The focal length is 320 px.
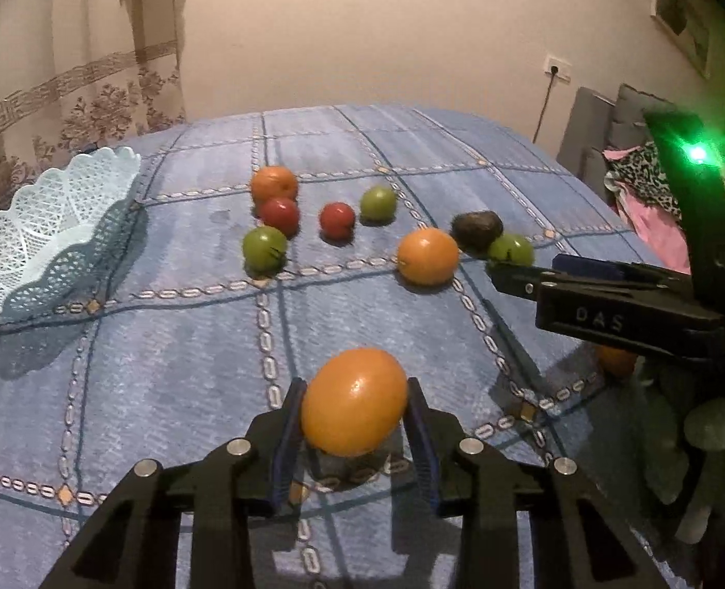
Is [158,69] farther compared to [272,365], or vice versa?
[158,69]

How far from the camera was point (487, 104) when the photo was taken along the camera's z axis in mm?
1109

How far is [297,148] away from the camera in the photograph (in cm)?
33.3

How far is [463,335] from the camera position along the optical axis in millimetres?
182

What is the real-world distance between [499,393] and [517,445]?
31 millimetres

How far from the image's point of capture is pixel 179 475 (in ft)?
0.20

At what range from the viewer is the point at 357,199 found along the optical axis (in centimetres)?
27.0

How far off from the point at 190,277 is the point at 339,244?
10.7 cm

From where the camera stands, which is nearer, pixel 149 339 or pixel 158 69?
pixel 149 339

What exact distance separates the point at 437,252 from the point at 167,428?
18.1cm

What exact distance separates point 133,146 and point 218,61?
2.413 feet

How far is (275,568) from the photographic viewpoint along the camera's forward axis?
91 millimetres

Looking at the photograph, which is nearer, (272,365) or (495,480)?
(495,480)

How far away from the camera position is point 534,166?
1.203 feet

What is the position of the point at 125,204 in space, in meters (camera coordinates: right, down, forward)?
(-0.161, -0.064, 0.166)

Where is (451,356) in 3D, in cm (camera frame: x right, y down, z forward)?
(5.0, 3.5, 17.1)

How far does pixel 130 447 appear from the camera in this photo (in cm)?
11.2
